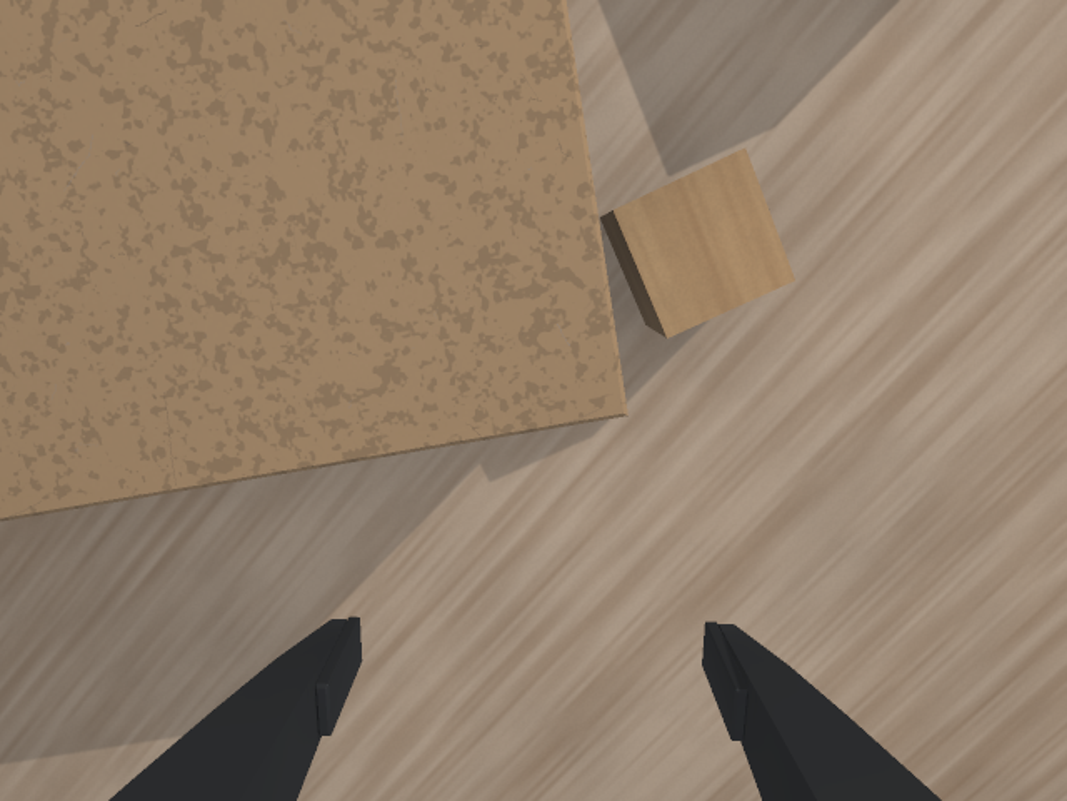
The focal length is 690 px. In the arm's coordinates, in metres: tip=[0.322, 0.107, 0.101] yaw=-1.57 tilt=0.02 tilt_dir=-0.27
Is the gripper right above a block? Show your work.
Block: pixel (699, 246)
Going straight down, the gripper lands at: (532, 518)
Error right in the image: about 0.038 m
Error up in the image: about 0.081 m
Image right, in the arm's axes = (cos(yaw), sin(yaw)) = (cos(-1.57), sin(-1.57)) = (0.001, -1.000)
Image up, in the arm's axes = (-sin(yaw), cos(yaw)) = (1.000, 0.001)
Move = error right * image right + error up * image up = 0.038 * (0.001, -1.000) + 0.081 * (1.000, 0.001) = (0.081, -0.038) m
Target = tip + move = (0.322, 0.107) + (0.081, -0.038) = (0.403, 0.069) m
Distance to move = sqrt(0.081^2 + (-0.038)^2) = 0.089 m
Lined up (within 0.02 m)? 0.089 >= 0.02, so no
